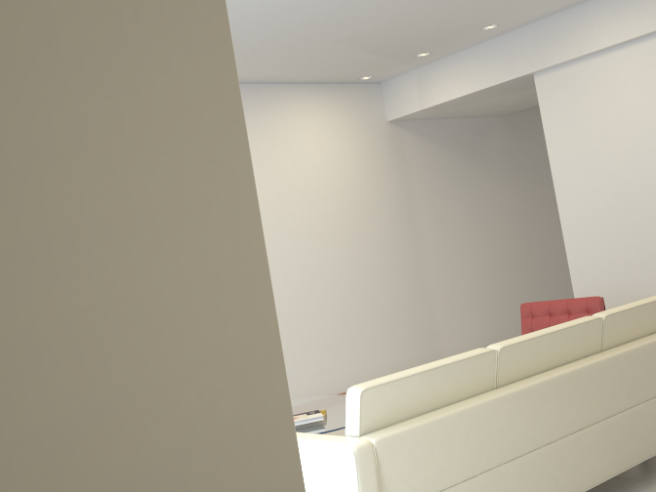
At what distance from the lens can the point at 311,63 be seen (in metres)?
7.88

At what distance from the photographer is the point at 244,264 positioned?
43.0 inches

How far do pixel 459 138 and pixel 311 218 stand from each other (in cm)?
242

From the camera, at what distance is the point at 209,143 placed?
108cm

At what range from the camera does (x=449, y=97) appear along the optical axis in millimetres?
8545

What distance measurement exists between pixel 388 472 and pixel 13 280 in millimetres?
2481

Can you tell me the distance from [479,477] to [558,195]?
15.4ft

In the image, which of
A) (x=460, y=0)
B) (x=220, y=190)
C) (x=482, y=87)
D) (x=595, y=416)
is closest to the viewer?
(x=220, y=190)

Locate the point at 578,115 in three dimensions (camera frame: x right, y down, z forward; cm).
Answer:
(220, -115, 751)

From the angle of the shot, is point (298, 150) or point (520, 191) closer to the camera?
point (298, 150)

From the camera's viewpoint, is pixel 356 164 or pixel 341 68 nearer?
pixel 341 68

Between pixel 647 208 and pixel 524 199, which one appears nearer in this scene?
pixel 647 208

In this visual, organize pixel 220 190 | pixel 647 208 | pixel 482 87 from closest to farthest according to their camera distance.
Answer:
pixel 220 190 → pixel 647 208 → pixel 482 87

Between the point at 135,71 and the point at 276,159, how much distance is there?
7330mm

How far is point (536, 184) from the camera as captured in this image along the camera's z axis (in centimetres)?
1072

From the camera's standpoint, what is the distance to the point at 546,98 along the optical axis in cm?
775

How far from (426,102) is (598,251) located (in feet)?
7.90

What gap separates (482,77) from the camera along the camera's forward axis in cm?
818

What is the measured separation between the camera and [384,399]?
10.8 feet

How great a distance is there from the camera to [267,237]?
8168 millimetres

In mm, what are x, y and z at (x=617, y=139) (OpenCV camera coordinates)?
(2456, -907, 7240)

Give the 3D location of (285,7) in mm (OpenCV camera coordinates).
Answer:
(-298, -1675, 5997)

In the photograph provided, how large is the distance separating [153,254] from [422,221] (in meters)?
8.50
